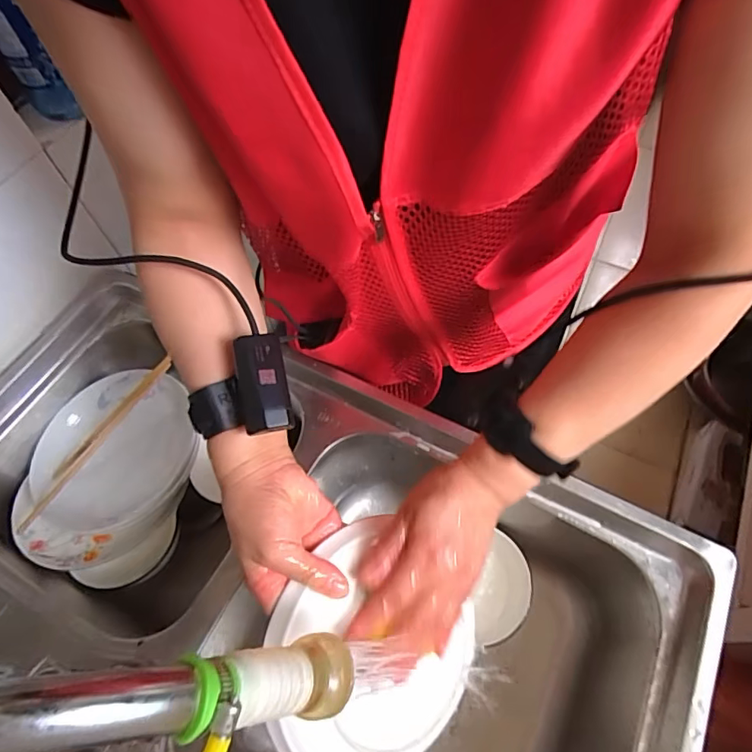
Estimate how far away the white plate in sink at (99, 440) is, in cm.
61.6
